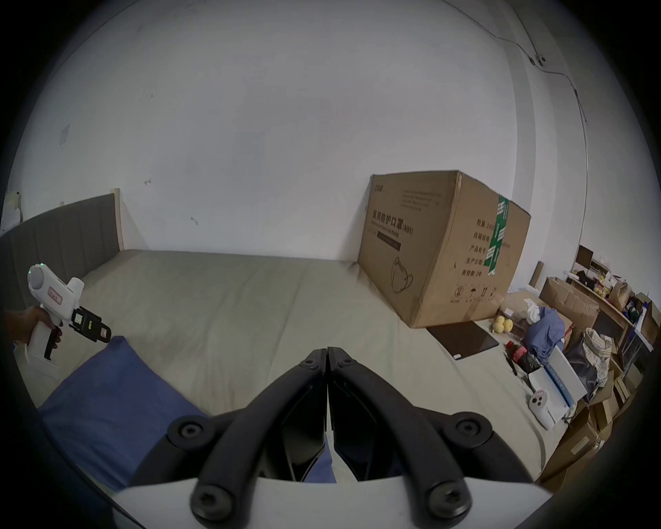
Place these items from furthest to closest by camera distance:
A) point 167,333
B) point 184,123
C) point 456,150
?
point 456,150 > point 184,123 > point 167,333

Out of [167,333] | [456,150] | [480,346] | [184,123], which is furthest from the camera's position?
[456,150]

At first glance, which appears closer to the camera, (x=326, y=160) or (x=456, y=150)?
(x=326, y=160)

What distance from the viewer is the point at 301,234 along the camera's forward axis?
39.85 inches

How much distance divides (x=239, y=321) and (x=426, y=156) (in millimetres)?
1244

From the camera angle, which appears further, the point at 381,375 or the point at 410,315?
the point at 410,315

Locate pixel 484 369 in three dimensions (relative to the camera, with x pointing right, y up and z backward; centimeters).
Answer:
(44.5, -30.2, -39.5)

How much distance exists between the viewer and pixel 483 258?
1.729ft

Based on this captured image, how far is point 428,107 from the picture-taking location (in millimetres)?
834

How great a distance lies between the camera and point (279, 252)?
3.361 feet

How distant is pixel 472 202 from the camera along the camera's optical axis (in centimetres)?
44.6

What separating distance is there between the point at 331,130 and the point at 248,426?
107.4cm

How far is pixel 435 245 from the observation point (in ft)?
1.67

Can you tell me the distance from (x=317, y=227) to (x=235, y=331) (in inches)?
27.63

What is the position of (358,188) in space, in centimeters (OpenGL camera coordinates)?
(14.5, 40.5, -97.6)

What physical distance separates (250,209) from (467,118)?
1.54 metres

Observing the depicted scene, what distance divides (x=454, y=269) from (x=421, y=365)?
0.30 metres

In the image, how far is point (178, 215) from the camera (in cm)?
82.4

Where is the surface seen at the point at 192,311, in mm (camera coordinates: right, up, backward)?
(-403, -137, -471)

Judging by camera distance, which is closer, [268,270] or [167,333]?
[167,333]

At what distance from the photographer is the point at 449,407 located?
0.985 ft

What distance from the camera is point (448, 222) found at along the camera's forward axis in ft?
1.51

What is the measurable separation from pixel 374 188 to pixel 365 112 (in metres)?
0.43
